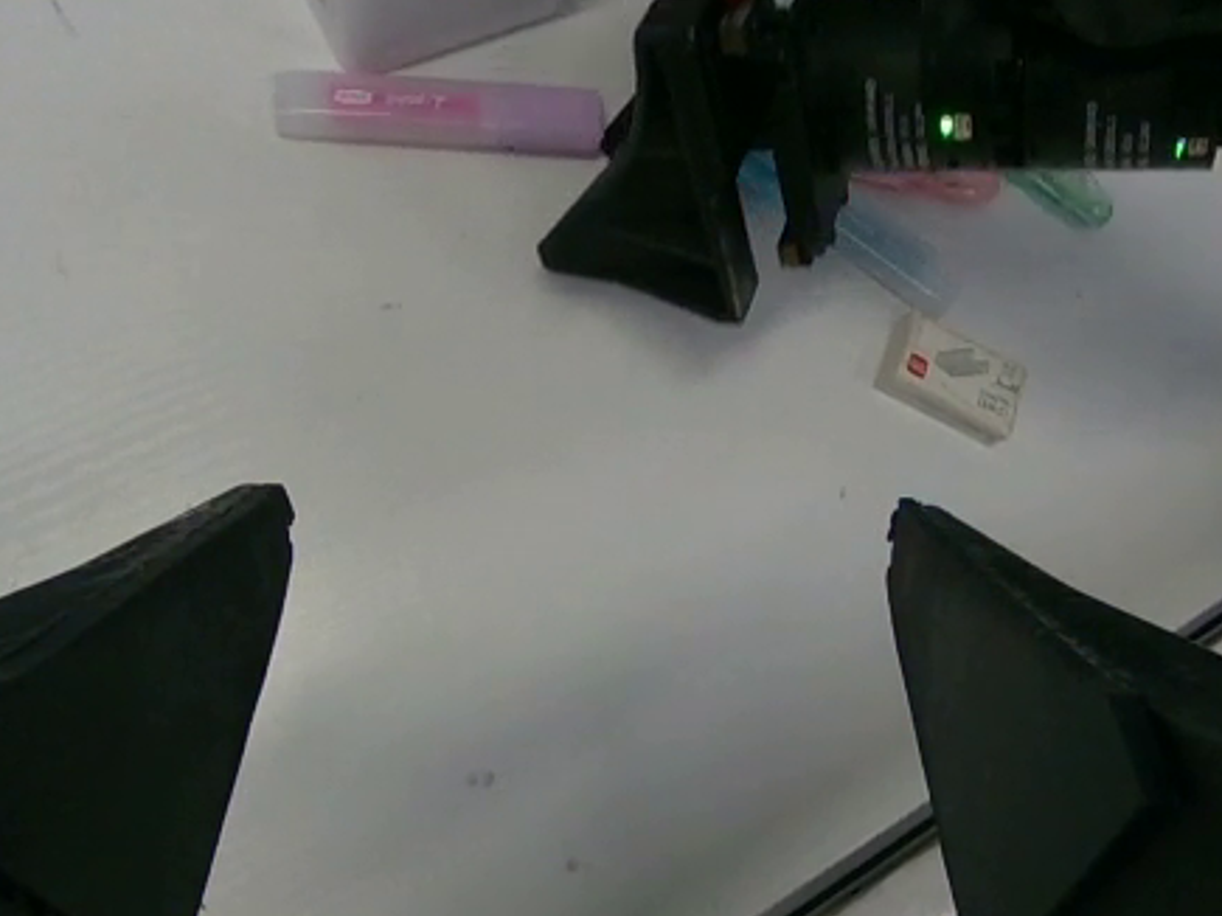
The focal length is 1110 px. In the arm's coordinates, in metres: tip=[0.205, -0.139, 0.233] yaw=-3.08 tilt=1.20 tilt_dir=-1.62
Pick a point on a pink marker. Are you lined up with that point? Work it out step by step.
Pink marker: pixel (324, 105)
Spot straight below the gripper: (417, 646)
Gap right in the image ≈ -0.045 m
Gap up in the image ≈ 0.187 m
Image right, in the arm's axes = (cos(yaw), sin(yaw)) = (cos(-3.08), sin(-3.08)) = (-0.998, -0.062)
Image up, in the arm's axes = (-sin(yaw), cos(yaw)) = (0.062, -0.998)
Move = gap right * image right + gap up * image up = -0.045 * (-0.998, -0.062) + 0.187 * (0.062, -0.998) = (0.057, -0.184) m
Goal = tip + move = (0.205, -0.139) + (0.057, -0.184) = (0.262, -0.323) m
Distance to move = sqrt(0.057^2 + (-0.184)^2) = 0.193 m
Lined up (within 0.02 m)? 0.193 >= 0.02, so no
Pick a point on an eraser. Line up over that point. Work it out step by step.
Eraser: pixel (942, 372)
Spot straight below the gripper: (417, 646)
Gap right in the image ≈ 0.189 m
Gap up in the image ≈ 0.106 m
Image right, in the arm's axes = (cos(yaw), sin(yaw)) = (cos(-3.08), sin(-3.08)) = (-0.998, -0.062)
Image up, in the arm's axes = (-sin(yaw), cos(yaw)) = (0.062, -0.998)
Move = gap right * image right + gap up * image up = 0.189 * (-0.998, -0.062) + 0.106 * (0.062, -0.998) = (-0.182, -0.118) m
Goal = tip + move = (0.205, -0.139) + (-0.182, -0.118) = (0.023, -0.257) m
Distance to move = sqrt((-0.182)^2 + (-0.118)^2) = 0.217 m
Lined up already (within 0.02 m)? 0.217 >= 0.02, so no
